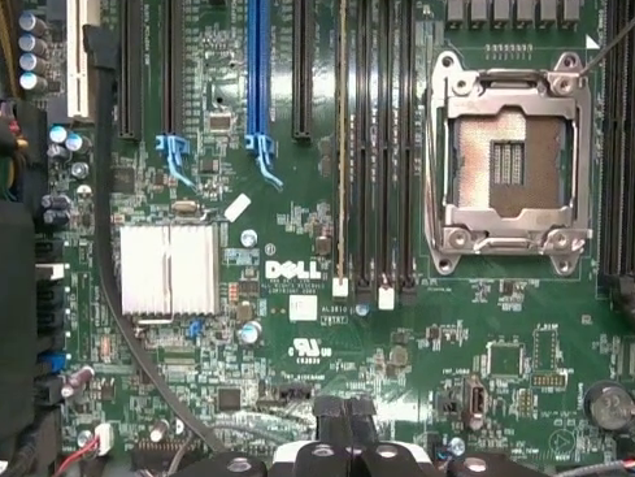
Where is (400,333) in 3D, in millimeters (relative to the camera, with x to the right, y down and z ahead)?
(40, 45, 242)

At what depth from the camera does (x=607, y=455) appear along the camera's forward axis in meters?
0.240

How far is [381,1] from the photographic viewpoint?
239mm

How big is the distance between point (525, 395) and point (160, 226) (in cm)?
19.2

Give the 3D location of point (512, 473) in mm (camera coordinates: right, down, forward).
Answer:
(38, 46, 97)

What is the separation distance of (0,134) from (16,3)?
8.9 centimetres

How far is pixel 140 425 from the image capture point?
0.248 meters

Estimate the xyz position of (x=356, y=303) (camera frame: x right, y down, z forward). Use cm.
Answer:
(1.7, 2.9, 22.7)

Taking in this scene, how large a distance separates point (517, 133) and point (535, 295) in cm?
7.6

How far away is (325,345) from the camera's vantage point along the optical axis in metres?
0.244

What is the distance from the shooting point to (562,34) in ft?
0.784

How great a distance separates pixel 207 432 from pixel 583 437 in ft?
0.589

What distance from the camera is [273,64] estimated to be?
0.244 meters

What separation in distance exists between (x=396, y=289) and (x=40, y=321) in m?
0.169

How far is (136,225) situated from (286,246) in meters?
0.073

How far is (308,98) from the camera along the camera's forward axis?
0.237 meters

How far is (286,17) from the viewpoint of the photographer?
0.244 m

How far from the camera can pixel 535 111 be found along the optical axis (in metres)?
0.234
